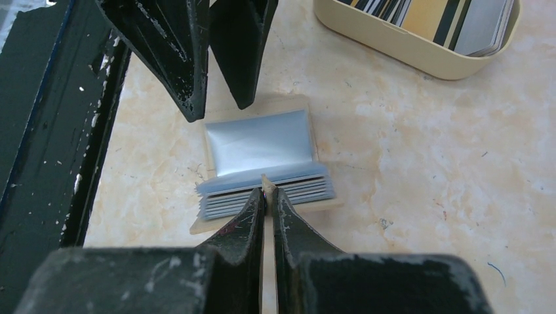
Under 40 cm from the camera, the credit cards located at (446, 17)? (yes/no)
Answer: yes
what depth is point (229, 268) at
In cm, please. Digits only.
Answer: 4.2
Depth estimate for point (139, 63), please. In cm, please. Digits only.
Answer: 29.6
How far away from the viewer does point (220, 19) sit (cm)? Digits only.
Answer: 20.4
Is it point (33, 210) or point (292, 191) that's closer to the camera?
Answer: point (292, 191)
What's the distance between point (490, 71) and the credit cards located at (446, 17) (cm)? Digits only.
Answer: 7.3
